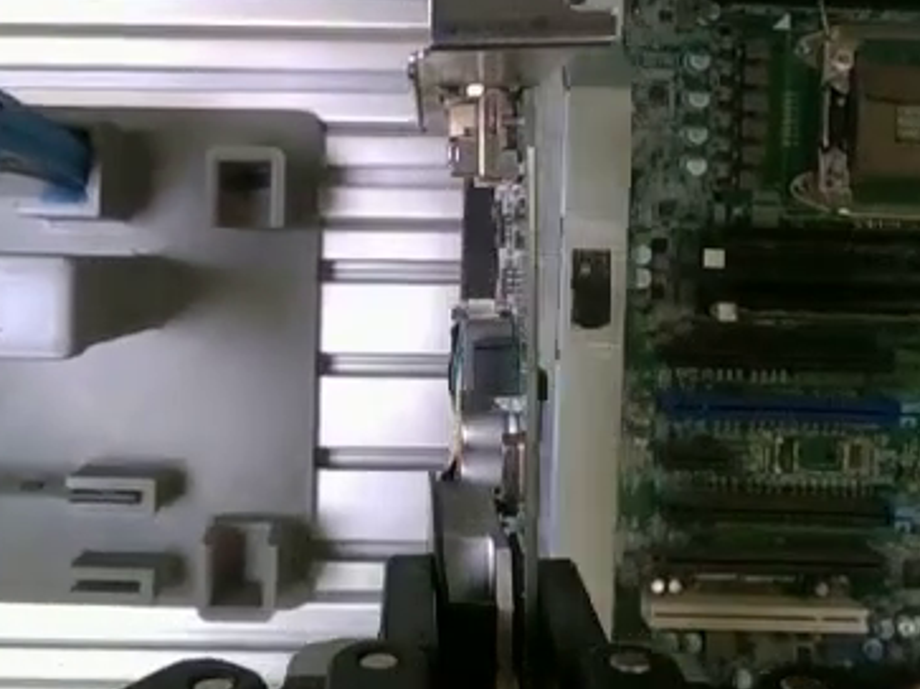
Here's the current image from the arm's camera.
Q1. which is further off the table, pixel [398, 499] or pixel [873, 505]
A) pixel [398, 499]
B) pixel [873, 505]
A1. B

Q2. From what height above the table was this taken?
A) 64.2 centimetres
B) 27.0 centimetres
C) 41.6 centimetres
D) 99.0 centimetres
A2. C

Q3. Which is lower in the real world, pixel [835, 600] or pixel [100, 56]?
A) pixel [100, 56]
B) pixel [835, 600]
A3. A

